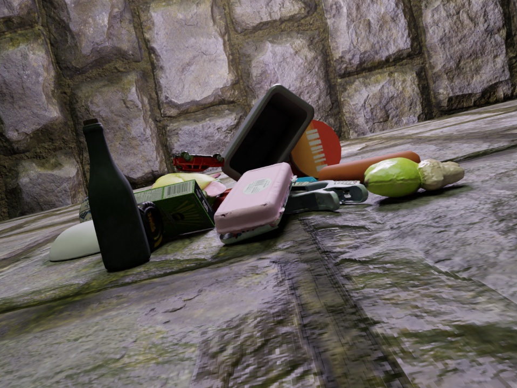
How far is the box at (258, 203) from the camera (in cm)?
63.1
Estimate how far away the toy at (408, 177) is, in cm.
59.9
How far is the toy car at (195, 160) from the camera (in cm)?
87.4
